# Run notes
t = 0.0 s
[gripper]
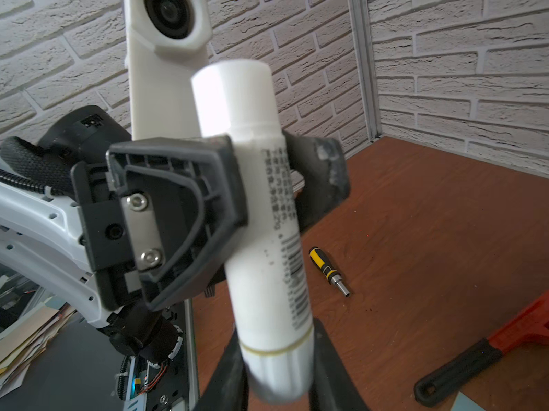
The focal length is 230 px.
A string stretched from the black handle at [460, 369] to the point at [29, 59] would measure 0.84 metres.
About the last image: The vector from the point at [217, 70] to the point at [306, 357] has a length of 0.08 metres.
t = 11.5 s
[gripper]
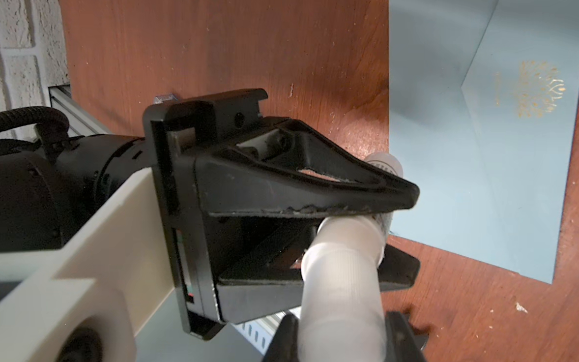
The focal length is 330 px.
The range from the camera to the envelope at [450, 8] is 0.18 metres.
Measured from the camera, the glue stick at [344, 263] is 0.10 metres away.
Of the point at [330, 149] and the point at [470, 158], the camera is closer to the point at [330, 149].
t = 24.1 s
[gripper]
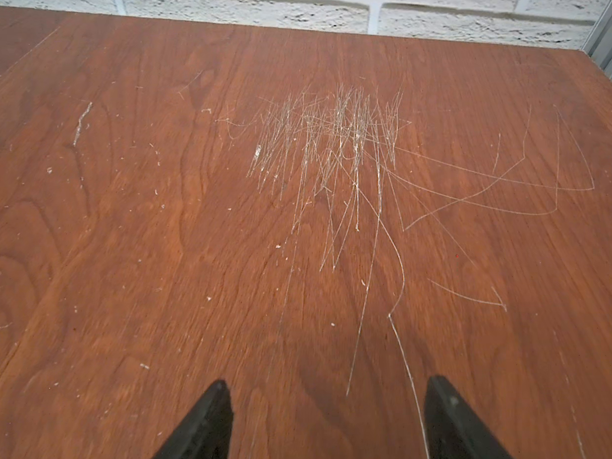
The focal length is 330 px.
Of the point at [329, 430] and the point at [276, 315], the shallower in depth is the point at [329, 430].
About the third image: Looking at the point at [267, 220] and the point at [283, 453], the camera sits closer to the point at [283, 453].
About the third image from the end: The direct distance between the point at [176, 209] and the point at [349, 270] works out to 0.41 metres.
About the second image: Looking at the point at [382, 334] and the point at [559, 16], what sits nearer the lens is the point at [382, 334].
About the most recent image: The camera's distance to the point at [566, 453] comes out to 0.15 metres.
